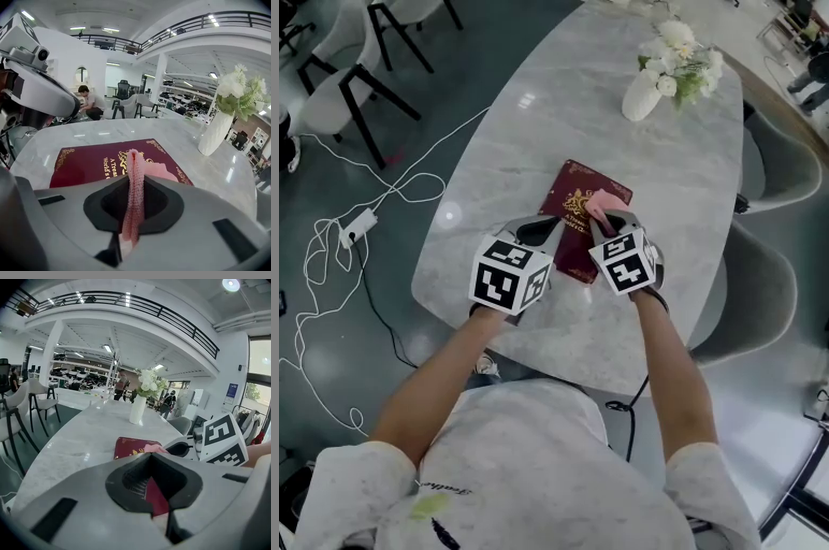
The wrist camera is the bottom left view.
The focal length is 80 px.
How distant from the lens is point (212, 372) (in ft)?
5.882

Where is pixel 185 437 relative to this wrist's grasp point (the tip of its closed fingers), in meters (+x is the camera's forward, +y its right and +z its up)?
(0.073, 0.102, -0.010)

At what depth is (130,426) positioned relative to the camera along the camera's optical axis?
0.452m

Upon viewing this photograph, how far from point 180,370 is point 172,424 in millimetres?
3924

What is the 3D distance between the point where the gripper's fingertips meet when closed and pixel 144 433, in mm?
323

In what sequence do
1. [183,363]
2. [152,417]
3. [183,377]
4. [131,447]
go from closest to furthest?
1. [131,447]
2. [152,417]
3. [183,363]
4. [183,377]

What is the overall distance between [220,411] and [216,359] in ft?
7.071

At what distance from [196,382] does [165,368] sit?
173.5 cm

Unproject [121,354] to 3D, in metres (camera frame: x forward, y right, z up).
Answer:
(3.882, -0.886, 3.331)

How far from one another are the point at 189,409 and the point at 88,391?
3.578m

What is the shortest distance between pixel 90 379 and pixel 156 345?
247.8 cm

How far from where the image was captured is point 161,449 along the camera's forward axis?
0.577 ft

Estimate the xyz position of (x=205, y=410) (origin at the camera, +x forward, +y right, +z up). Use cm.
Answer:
(227.1, 253.1, 14.2)

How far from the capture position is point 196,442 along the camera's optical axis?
0.131 metres

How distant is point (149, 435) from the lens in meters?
0.417

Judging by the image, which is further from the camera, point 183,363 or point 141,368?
point 141,368

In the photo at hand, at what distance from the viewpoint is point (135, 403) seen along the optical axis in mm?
467

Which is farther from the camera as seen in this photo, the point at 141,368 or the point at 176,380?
the point at 141,368

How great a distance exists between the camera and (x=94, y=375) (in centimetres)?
198.5

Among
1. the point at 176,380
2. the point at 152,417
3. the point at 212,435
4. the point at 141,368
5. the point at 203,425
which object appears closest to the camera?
the point at 212,435

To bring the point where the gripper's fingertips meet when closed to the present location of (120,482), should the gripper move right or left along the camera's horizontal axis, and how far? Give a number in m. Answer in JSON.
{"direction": "left", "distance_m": 0.039}

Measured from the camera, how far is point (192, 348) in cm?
154.5

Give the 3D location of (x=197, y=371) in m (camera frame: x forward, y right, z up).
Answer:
(2.670, 2.728, 1.955)

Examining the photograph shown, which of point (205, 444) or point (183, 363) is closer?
point (205, 444)

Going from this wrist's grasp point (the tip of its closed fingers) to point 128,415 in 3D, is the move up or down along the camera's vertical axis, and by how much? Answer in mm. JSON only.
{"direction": "up", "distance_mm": 46}

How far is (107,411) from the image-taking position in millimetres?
579

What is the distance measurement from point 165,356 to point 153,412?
3.198 metres
